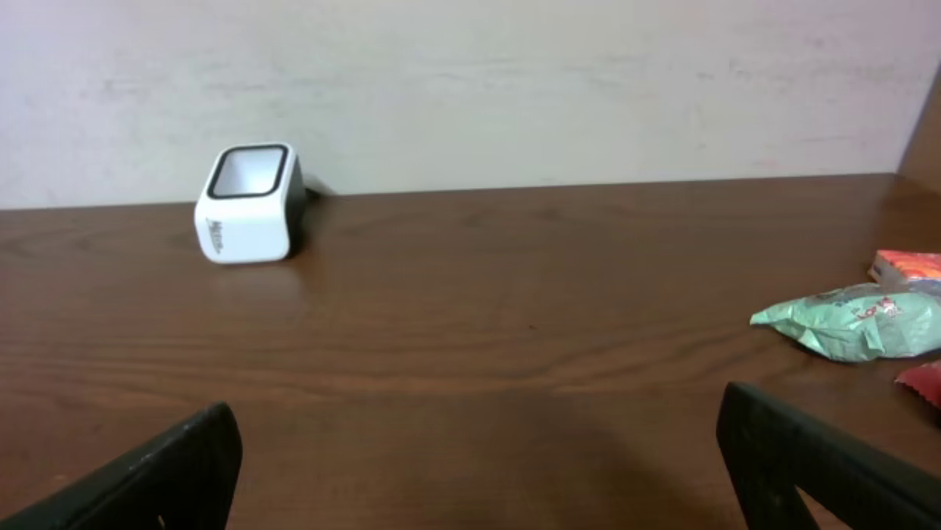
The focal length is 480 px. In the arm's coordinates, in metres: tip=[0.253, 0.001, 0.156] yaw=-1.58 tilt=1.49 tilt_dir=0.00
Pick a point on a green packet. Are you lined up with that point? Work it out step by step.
Green packet: pixel (860, 323)
Spot straight below the gripper: below the picture
Offset right in the picture ≈ 0.251 m
Offset up in the picture ≈ 0.187 m
Picture right, in the arm's axes = (cos(yaw), sin(yaw)) = (cos(-1.58), sin(-1.58)) = (-0.009, -1.000)
Picture up, in the arm's axes = (-sin(yaw), cos(yaw)) = (1.000, -0.009)
Move = offset right · picture right + offset up · picture up = 0.251 · (-0.009, -1.000) + 0.187 · (1.000, -0.009) = (0.185, -0.253) m
Goal = tip + move = (0.253, 0.001) + (0.185, -0.253) = (0.438, -0.252) m
Distance to move = √(0.185² + (-0.253)²) = 0.313 m
Lined up (within 0.02 m)? 0.313 ≥ 0.02, so no
